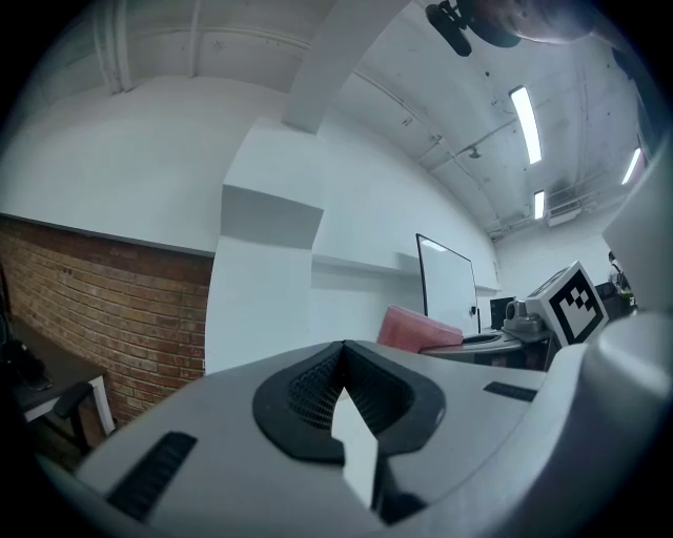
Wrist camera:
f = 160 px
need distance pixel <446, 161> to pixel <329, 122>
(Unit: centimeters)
Best guess: 167.3 centimeters.

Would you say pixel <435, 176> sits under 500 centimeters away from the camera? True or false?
True.

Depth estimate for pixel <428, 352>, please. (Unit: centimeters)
13.7 centimeters or so.

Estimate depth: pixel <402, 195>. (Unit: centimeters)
137.7 centimeters from the camera.

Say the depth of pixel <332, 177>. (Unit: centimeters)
Close to 98.7 centimeters.

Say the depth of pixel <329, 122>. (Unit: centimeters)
Around 115.4 centimeters.

